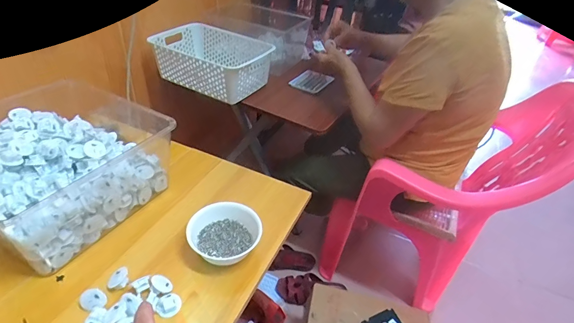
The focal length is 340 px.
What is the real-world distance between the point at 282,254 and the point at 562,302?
966 mm

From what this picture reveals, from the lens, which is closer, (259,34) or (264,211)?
(264,211)

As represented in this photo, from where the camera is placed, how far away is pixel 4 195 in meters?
0.50

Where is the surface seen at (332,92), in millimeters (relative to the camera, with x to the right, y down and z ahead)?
(131, -198, 956)

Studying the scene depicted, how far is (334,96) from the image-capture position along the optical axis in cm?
94.2

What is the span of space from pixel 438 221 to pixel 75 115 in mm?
922

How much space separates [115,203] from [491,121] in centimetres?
83.3

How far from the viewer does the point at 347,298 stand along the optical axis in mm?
787

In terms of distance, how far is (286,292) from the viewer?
1020 millimetres

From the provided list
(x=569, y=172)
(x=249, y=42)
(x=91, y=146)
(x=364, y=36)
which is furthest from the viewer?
(x=364, y=36)

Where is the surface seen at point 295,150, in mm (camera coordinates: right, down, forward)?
(26, -34, 1079)

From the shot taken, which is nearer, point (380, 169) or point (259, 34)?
point (380, 169)

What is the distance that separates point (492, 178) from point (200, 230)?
85.4cm

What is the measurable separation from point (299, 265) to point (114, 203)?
712mm

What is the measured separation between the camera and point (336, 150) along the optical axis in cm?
98.3

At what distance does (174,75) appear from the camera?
91.3cm

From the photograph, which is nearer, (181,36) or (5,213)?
(5,213)

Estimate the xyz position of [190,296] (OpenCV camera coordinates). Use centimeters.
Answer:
(-14.0, 19.5, 48.5)

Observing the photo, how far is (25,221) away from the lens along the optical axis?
44.9 centimetres

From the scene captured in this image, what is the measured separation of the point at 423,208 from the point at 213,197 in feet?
1.79

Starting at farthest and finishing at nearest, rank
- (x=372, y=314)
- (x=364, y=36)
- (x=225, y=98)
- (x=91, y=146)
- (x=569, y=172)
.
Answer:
(x=364, y=36) > (x=225, y=98) > (x=372, y=314) > (x=569, y=172) > (x=91, y=146)

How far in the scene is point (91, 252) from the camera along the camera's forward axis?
53.4 centimetres

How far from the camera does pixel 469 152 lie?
2.625ft
